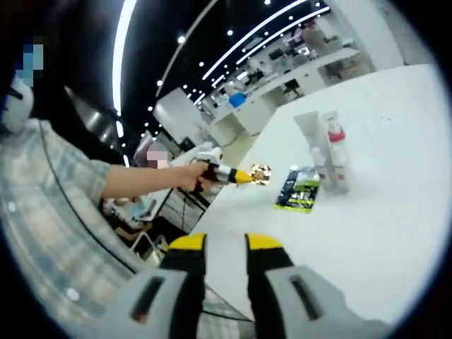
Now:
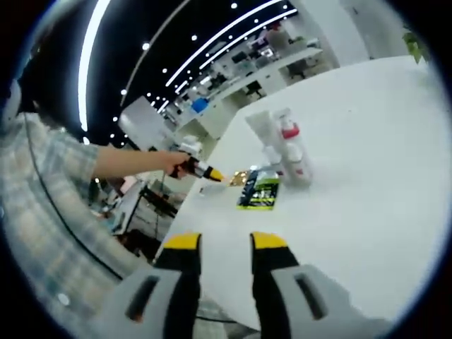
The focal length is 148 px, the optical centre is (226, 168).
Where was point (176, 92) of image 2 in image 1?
[213, 85]
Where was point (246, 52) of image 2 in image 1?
[282, 49]
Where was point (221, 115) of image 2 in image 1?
[259, 111]
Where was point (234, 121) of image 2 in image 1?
[273, 119]
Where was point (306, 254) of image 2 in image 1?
[337, 261]
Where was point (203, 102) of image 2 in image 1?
[241, 97]
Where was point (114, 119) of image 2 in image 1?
[149, 108]
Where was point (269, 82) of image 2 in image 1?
[307, 82]
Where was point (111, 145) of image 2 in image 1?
[146, 133]
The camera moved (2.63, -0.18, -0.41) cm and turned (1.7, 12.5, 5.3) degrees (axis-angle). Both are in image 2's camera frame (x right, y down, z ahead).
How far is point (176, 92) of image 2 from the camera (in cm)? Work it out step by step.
Match in image 1: (213, 85)
Lens distortion: too large to triangulate
Depth by eye ≈ 482.2 cm
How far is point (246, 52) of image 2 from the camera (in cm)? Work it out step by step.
Match in image 1: (282, 49)
Lens distortion: too large to triangulate
Depth by eye ≈ 398.7 cm
